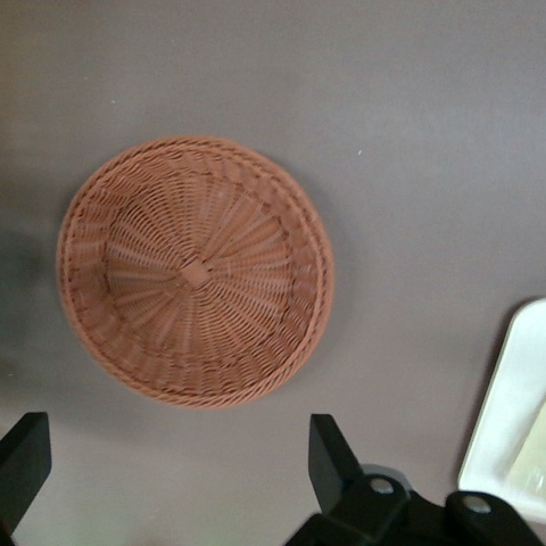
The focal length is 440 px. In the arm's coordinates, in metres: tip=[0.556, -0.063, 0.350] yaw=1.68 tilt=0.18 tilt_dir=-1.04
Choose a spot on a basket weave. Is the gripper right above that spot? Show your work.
Basket weave: pixel (196, 262)
Where the gripper would land: (252, 255)
Gap right in the picture ≈ -0.061 m
Gap up in the picture ≈ -0.008 m
Picture right, in the arm's axes = (cos(yaw), sin(yaw)) = (cos(1.68), sin(1.68)) = (-0.109, 0.994)
Picture up, in the arm's axes = (-sin(yaw), cos(yaw)) = (-0.994, -0.109)
Move = gap right · picture right + gap up · picture up = -0.061 · (-0.109, 0.994) + (-0.008) · (-0.994, -0.109) = (0.015, -0.060) m
New position = tip + move = (0.556, -0.063) + (0.015, -0.060) = (0.571, -0.123) m
Length of the move = √(0.015² + (-0.060)²) = 0.062 m
Lined up (within 0.02 m)? 0.062 ≥ 0.02, so no
